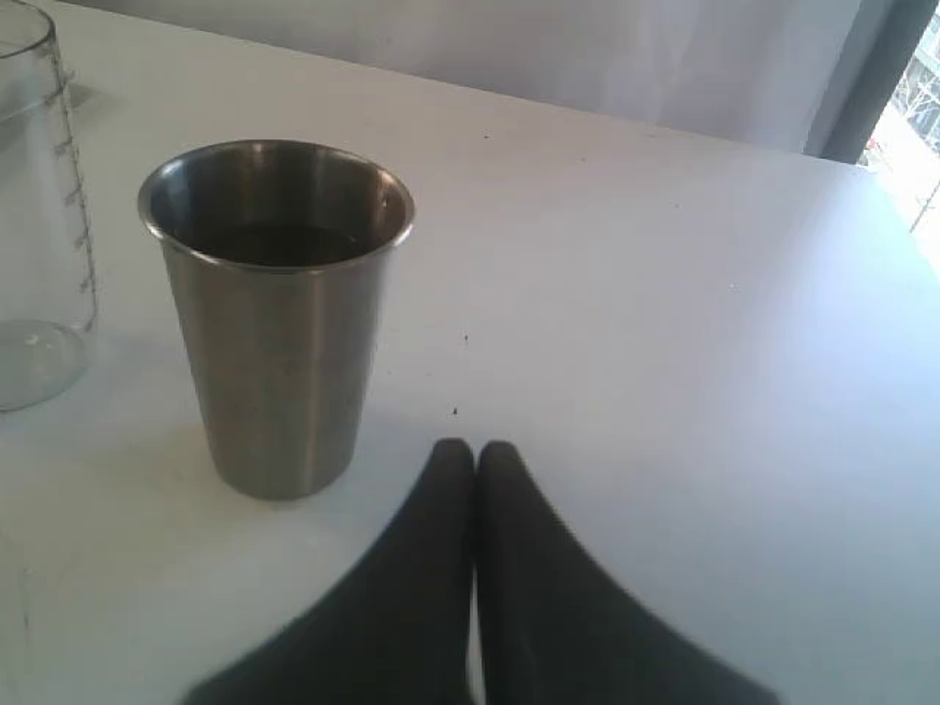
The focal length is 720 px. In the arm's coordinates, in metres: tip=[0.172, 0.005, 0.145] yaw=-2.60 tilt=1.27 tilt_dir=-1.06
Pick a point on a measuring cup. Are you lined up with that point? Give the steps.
Measuring cup: at (47, 268)
Spot straight below the gripper: below the image
Gap right in the image ≈ -0.159 m
Gap up in the image ≈ 0.169 m
Image right, in the arm's axes = (cos(yaw), sin(yaw)) = (cos(-2.60), sin(-2.60)) = (-0.857, -0.516)
Image up, in the arm's axes = (-sin(yaw), cos(yaw)) = (0.516, -0.857)
Move = gap right * image right + gap up * image up = -0.159 * (-0.857, -0.516) + 0.169 * (0.516, -0.857) = (0.223, -0.063) m
New position = tip + move = (0.172, 0.005) + (0.223, -0.063) = (0.395, -0.058) m
Length of the move = sqrt(0.223^2 + (-0.063)^2) = 0.232 m
Lined up (within 0.02 m)? 0.232 >= 0.02, so no
